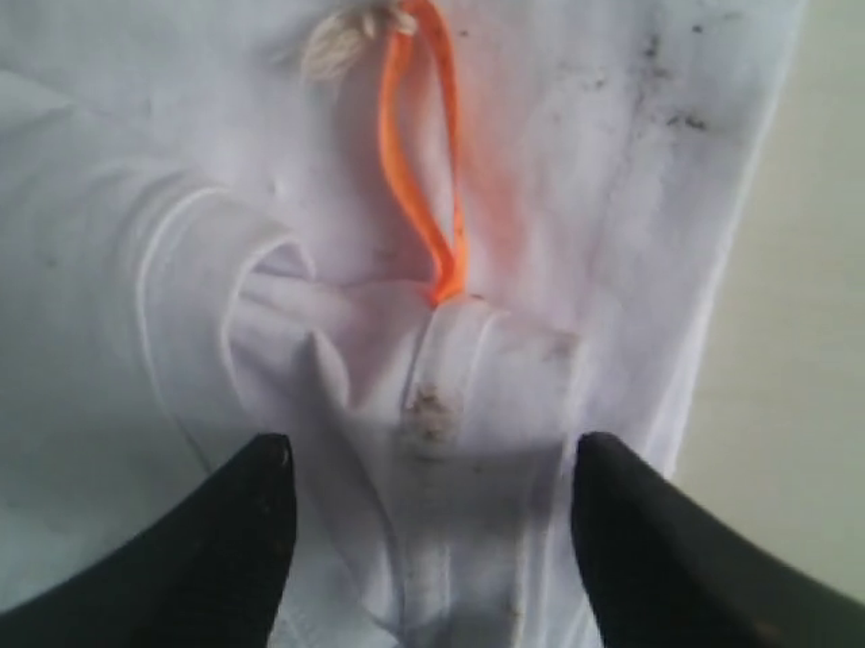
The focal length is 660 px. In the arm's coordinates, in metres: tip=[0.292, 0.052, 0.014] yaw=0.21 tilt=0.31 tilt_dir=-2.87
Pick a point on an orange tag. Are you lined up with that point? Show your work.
Orange tag: at (431, 162)
Where the gripper would land: (437, 485)
Gap right in the picture ≈ -0.010 m
Gap up in the picture ≈ 0.053 m
Picture right, in the arm's axes = (cos(yaw), sin(yaw)) = (cos(0.21), sin(0.21)) = (0.978, 0.208)
Picture up, in the arm's axes = (-sin(yaw), cos(yaw)) = (-0.208, 0.978)
Move = gap right · picture right + gap up · picture up = -0.010 · (0.978, 0.208) + 0.053 · (-0.208, 0.978) = (-0.021, 0.050) m
Goal = tip + move = (0.292, 0.052) + (-0.021, 0.050) = (0.271, 0.102) m
Distance to move = √((-0.021)² + 0.050²) = 0.054 m
Lined up (within 0.02 m)? 0.054 ≥ 0.02, so no
